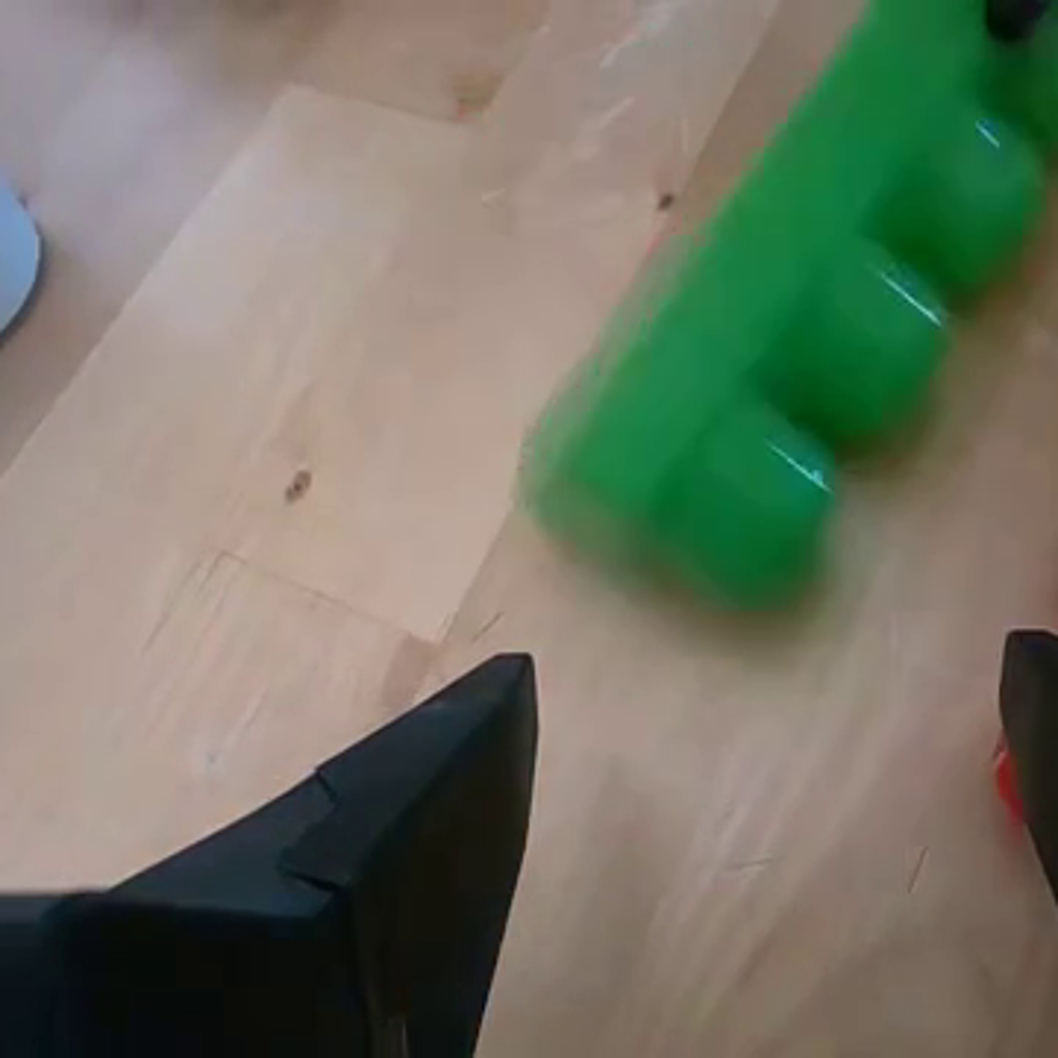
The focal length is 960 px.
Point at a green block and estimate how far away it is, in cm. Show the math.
Location: (759, 365)
Opposite edges: (728, 200), (948, 341)
Apparent size = √((948 − 728)² + (341 − 200)²) = 261 px
Actual size ≈ 3.9 cm
Depth = focal length × actual size ÷ apparent size = 960 × 3.9 ÷ 261 = 14.3 cm
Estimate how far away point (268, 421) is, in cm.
17.3
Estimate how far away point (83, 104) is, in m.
0.21
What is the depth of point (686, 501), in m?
0.13
